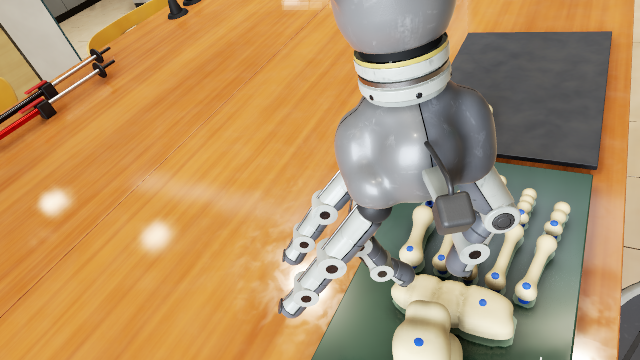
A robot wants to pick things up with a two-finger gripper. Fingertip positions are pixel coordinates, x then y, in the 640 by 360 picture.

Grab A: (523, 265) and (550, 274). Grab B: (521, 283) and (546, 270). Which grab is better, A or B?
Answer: A

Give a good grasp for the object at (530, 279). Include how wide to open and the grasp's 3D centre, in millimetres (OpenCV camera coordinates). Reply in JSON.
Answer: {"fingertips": [[519, 266], [552, 278]], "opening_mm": 34, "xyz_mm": [239, 102, 468]}

